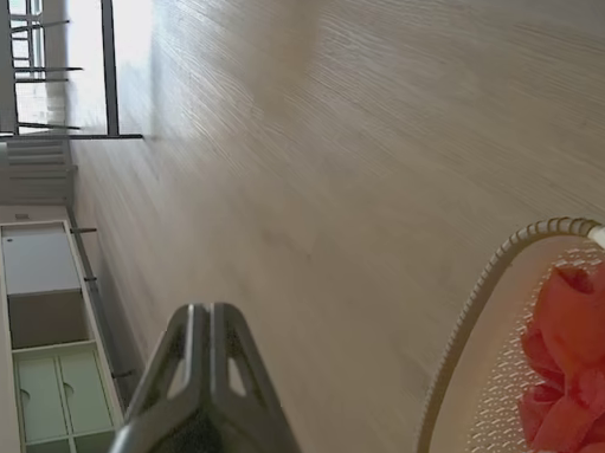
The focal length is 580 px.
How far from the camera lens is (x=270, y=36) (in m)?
1.056

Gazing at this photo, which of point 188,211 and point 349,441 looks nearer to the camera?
point 349,441

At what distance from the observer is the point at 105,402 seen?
78.38 inches

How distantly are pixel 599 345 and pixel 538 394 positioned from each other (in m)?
0.085

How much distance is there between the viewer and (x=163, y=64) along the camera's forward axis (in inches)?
65.24

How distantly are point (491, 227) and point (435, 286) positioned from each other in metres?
0.122

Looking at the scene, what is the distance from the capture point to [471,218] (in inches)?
26.51

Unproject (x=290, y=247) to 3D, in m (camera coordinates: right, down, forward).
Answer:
(-0.024, 0.039, 1.068)

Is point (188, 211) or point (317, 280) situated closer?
point (317, 280)

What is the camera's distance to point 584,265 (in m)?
0.422

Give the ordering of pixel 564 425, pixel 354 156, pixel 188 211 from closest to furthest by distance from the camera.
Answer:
pixel 564 425 → pixel 354 156 → pixel 188 211

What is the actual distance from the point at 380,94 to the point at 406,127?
7.1 cm

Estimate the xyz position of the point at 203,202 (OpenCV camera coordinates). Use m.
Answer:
(-0.254, -0.060, 1.467)

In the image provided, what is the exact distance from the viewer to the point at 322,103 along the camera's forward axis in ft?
3.026

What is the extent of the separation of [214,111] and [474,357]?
1008 mm

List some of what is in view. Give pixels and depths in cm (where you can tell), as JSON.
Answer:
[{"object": "dark-framed table", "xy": [110, 62]}, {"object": "low cabinet", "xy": [52, 357], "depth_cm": 215.6}]

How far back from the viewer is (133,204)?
7.236 ft

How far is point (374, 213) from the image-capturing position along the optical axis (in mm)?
830
